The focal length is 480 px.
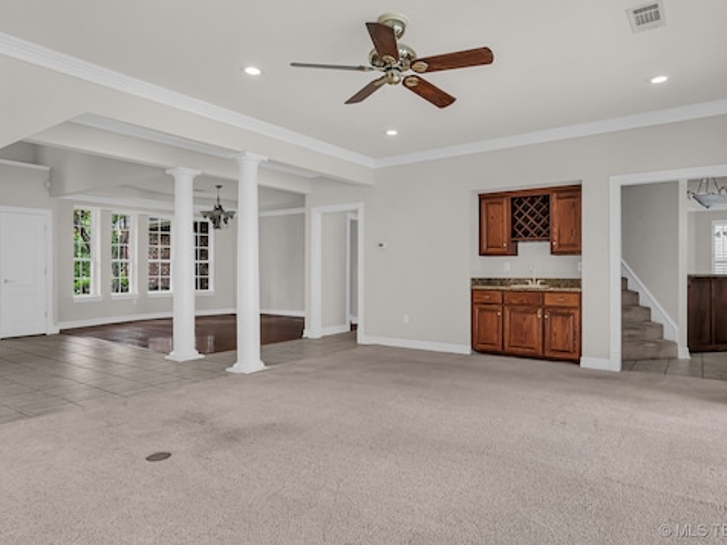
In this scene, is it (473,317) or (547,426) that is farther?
(473,317)

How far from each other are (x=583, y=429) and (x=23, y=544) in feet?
10.6

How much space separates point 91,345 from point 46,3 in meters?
5.65

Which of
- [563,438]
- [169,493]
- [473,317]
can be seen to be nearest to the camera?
[169,493]

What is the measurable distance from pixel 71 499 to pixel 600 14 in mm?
4187

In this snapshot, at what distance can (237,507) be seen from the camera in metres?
2.41

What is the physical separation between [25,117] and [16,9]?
81cm

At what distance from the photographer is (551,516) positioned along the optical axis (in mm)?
2180

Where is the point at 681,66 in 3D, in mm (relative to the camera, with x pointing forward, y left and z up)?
(3788, -2645, 1710)

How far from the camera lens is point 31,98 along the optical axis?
12.7 feet

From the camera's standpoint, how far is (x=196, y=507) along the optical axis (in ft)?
7.97

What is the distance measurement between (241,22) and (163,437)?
9.47 feet

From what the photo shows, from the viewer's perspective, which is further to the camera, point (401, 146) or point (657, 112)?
point (401, 146)

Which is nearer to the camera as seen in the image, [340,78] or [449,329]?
[340,78]

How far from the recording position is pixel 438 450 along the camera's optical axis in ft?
9.97

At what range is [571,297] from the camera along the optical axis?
5.60 meters

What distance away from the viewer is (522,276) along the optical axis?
21.1 feet

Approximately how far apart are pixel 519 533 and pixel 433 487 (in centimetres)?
56

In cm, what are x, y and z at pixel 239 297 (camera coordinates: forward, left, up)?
(579, 143, -29)

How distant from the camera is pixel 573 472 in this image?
8.68 ft

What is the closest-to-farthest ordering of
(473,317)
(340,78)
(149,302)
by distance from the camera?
1. (340,78)
2. (473,317)
3. (149,302)

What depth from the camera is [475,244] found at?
6557 millimetres

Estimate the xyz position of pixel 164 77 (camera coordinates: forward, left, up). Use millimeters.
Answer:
(4342, 1708, 1693)
